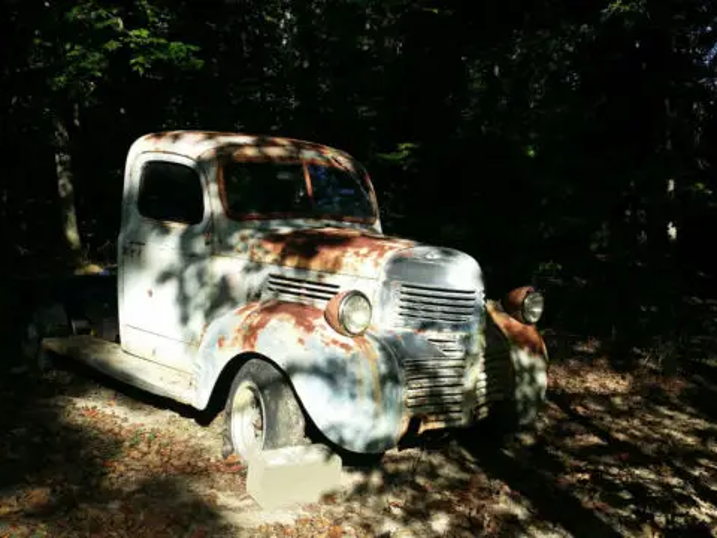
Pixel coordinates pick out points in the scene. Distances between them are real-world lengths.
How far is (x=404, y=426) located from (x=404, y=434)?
0.13 metres

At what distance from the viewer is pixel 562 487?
16.3ft

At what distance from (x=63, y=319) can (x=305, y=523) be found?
11.9ft

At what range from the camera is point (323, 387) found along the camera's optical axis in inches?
161

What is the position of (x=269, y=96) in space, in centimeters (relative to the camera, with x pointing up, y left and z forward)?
(299, 154, 1151)

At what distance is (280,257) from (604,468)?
3.07 m

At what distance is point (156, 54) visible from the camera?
991cm

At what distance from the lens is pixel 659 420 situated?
258 inches

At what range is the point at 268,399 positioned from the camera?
4.28m

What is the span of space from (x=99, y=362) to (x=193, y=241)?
1423 millimetres

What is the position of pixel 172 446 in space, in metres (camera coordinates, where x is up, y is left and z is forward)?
(-1.39, 1.46, 5.19)

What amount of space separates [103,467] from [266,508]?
140cm

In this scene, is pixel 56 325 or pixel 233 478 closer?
pixel 233 478

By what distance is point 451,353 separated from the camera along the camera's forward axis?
4.65 m

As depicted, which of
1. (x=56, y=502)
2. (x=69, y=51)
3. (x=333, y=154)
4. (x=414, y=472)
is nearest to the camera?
(x=56, y=502)

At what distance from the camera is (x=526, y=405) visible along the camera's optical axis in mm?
5269

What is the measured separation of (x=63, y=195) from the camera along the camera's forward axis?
13.1 meters

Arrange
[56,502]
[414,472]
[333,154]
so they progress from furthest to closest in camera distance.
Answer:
[333,154] > [414,472] > [56,502]

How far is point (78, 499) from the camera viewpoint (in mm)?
4226

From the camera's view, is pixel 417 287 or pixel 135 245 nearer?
pixel 417 287

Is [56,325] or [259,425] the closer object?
[259,425]

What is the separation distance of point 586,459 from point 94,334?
4.69 m

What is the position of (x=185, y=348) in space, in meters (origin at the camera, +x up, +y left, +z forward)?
(-0.65, 1.41, 5.40)
